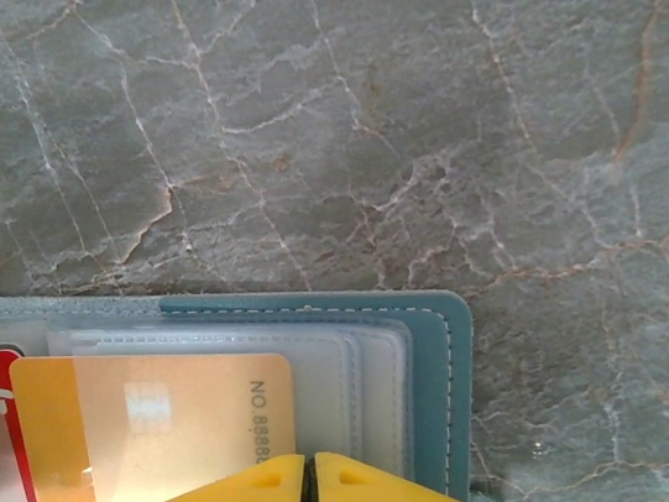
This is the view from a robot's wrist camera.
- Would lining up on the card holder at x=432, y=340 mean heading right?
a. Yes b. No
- a
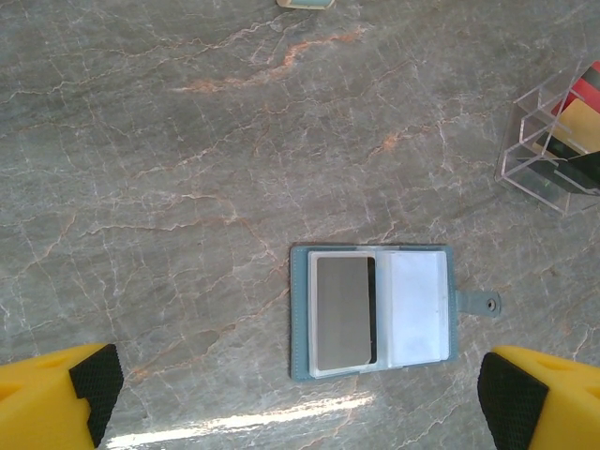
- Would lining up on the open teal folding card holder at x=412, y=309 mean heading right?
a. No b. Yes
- b
